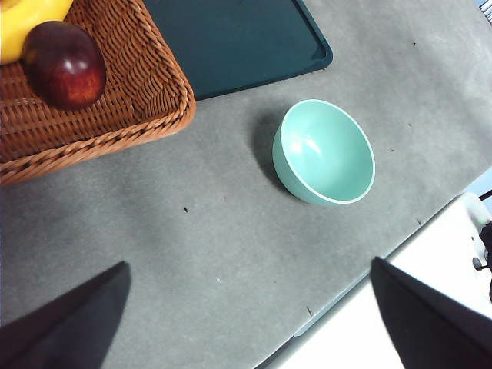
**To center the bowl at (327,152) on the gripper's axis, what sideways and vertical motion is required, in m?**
Right by 0.090 metres, down by 0.041 metres.

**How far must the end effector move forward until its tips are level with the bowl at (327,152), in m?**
0.306 metres.

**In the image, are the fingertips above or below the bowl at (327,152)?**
Below.

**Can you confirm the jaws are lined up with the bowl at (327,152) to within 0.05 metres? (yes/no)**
No.

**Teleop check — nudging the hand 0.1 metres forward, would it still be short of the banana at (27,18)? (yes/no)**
Yes.

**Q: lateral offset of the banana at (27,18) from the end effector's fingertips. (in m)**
Left by 0.178 metres.

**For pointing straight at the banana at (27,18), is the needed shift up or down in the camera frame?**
Up.

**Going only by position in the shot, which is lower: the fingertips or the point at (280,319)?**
The point at (280,319).

